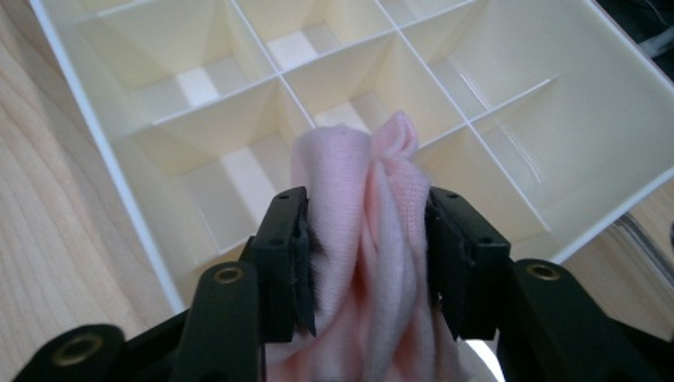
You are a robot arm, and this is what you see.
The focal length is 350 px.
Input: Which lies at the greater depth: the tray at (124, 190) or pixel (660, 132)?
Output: Pixel (660, 132).
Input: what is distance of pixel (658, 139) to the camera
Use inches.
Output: Approx. 5.7 inches.
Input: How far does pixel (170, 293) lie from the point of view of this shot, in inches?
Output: Approx. 3.4 inches.
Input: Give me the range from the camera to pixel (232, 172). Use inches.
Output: Approx. 7.0 inches.
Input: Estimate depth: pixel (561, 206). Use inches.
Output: Approx. 7.3 inches.
